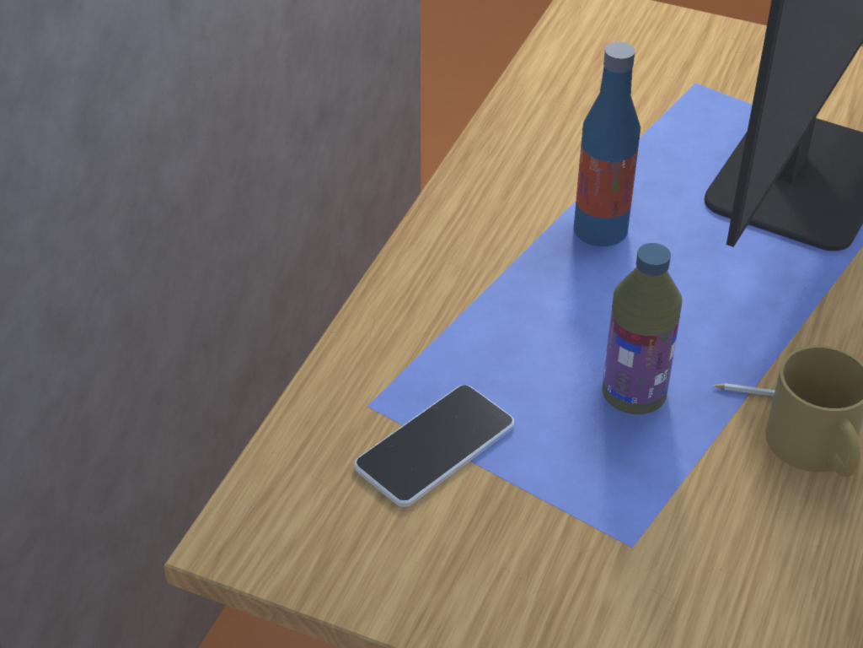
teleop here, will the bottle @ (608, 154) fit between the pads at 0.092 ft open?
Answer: no
